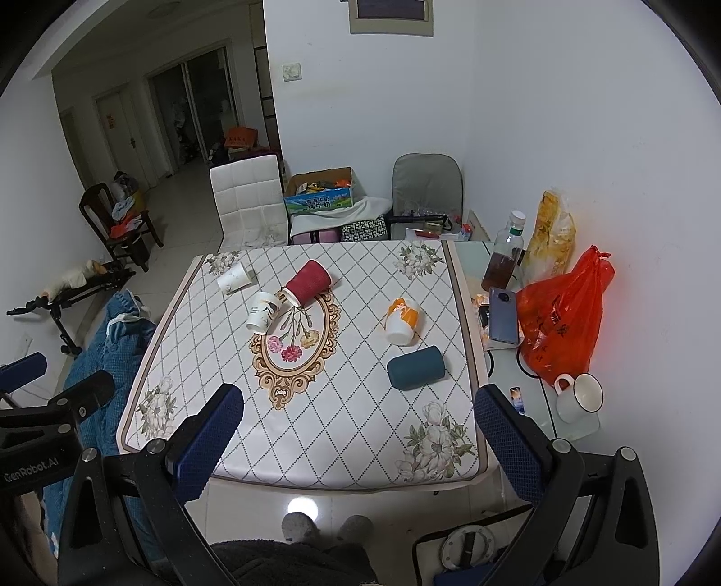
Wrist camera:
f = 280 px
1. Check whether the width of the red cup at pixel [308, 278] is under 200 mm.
yes
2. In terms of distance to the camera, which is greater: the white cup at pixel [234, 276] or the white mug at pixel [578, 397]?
the white cup
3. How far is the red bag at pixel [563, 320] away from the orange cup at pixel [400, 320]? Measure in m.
0.391 m
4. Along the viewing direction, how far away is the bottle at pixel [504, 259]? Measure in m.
0.687 m
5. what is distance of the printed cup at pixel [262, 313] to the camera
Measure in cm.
67.4 cm
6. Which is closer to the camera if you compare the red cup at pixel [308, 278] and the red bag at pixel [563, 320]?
the red bag
